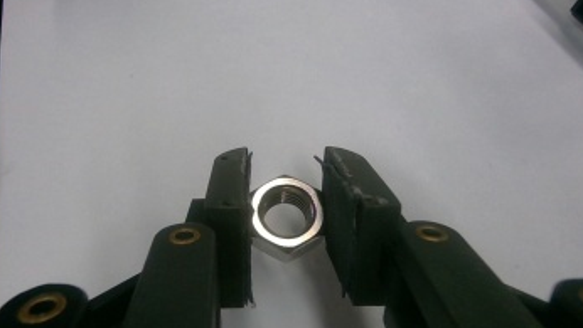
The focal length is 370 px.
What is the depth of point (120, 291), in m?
0.070
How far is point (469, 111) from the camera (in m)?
0.128
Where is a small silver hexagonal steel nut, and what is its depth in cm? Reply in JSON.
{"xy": [283, 190], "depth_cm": 10.2}
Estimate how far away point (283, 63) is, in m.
0.154
